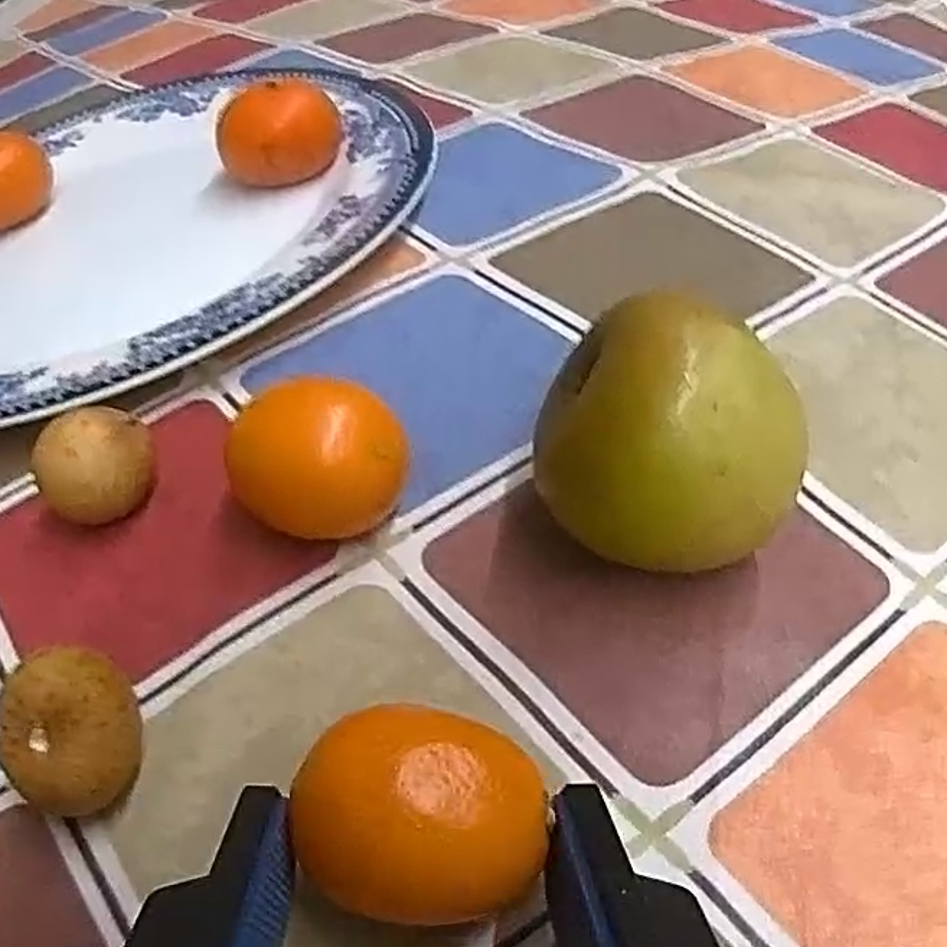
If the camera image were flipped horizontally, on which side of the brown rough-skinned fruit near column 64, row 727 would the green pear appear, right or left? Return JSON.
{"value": "left"}
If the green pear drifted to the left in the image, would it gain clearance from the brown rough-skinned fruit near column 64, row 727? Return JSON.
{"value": "no"}
